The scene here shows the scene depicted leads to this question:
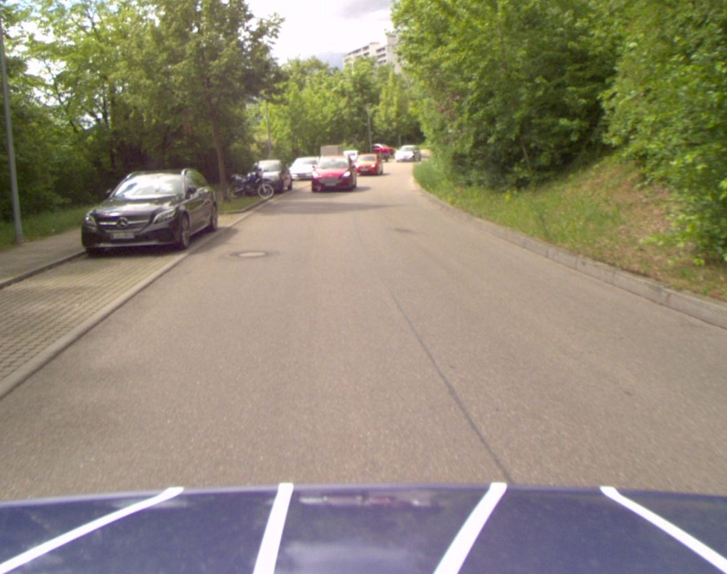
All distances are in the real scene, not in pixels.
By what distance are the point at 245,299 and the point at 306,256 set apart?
11.1 ft

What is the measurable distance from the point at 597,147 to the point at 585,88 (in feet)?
5.12

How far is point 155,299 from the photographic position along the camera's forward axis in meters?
7.77

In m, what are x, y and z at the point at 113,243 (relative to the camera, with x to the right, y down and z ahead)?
(-4.27, -0.71, 10.24)

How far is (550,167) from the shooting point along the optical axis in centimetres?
1421

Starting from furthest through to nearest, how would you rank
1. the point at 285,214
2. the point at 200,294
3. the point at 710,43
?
1. the point at 285,214
2. the point at 200,294
3. the point at 710,43

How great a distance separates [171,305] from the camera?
7.48m

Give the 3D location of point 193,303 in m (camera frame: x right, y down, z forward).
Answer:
(-2.11, 0.19, 7.62)

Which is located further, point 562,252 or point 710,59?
point 562,252

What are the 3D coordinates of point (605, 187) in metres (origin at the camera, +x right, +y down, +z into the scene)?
(4.53, -1.96, 12.59)

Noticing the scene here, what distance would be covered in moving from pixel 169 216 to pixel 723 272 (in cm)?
791

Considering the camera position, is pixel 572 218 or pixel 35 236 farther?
pixel 35 236

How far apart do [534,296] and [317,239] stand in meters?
6.35

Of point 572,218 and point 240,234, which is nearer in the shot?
point 572,218

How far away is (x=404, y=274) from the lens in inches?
372

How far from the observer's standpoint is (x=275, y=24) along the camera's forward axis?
19569mm

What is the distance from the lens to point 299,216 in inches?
727

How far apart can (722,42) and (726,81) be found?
22.7 inches

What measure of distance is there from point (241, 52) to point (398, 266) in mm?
10903

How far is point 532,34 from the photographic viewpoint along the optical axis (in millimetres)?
15532

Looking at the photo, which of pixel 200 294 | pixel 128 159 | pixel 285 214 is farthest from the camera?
pixel 128 159

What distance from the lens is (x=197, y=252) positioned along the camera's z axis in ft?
37.1

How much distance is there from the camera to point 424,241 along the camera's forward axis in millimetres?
12838
